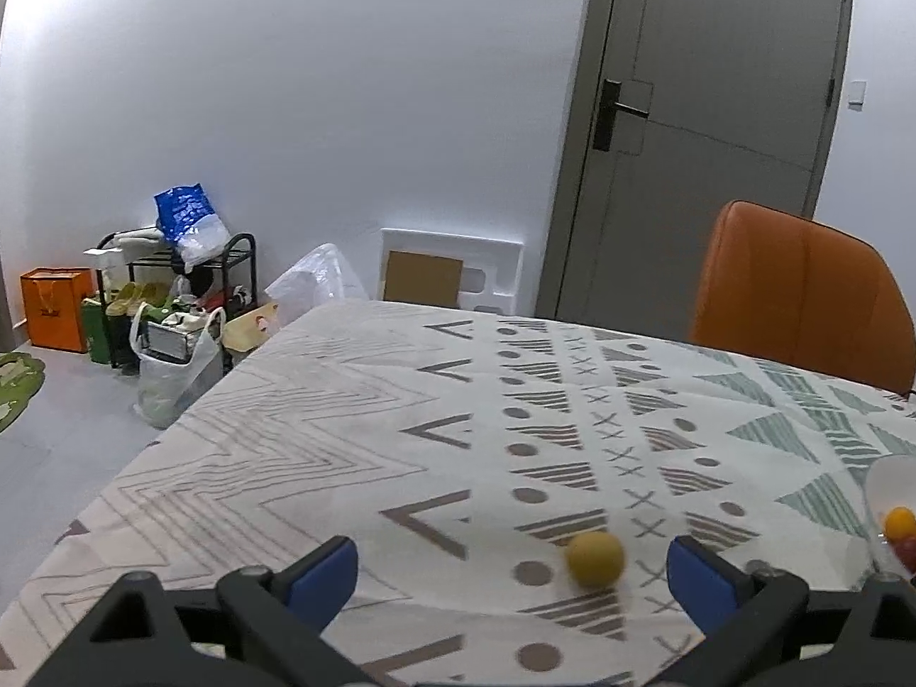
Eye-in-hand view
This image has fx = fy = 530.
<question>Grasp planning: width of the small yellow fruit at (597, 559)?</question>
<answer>1.1 in.</answer>
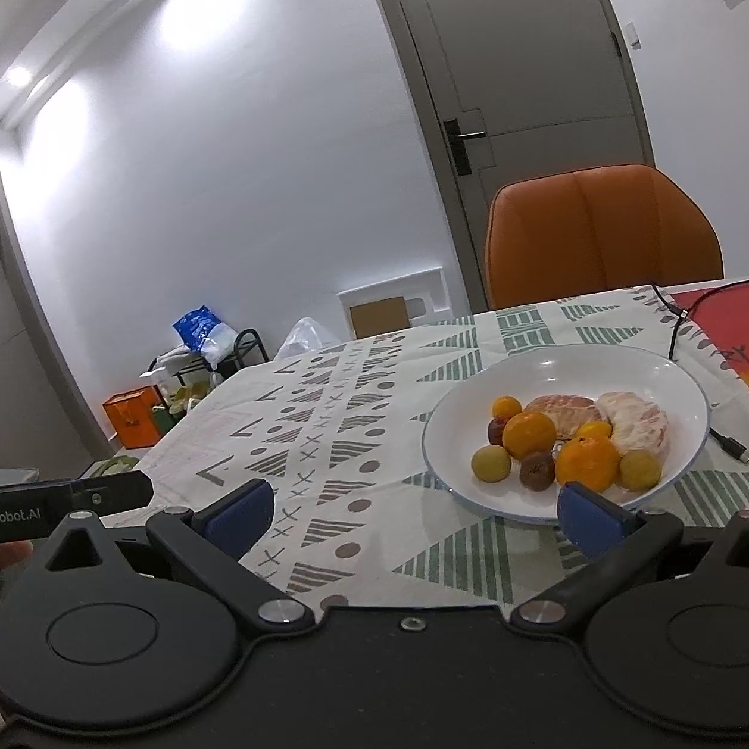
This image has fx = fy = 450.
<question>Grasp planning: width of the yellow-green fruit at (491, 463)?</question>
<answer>1.1 in.</answer>
